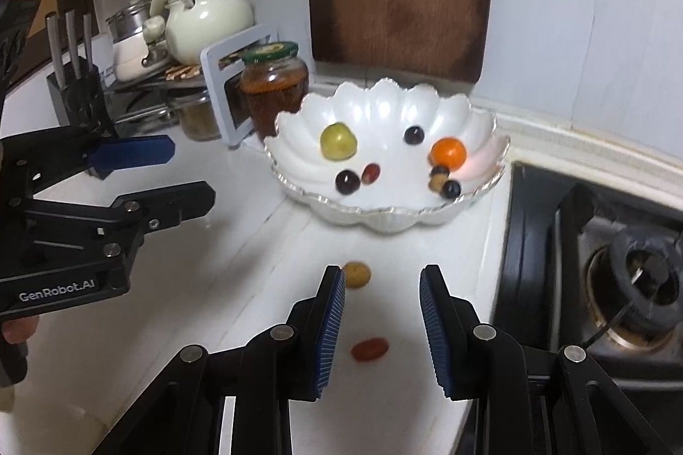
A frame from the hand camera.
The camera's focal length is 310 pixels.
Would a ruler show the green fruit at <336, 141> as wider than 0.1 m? no
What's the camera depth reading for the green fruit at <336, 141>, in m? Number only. 0.381
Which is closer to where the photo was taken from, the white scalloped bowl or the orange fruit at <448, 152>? orange fruit
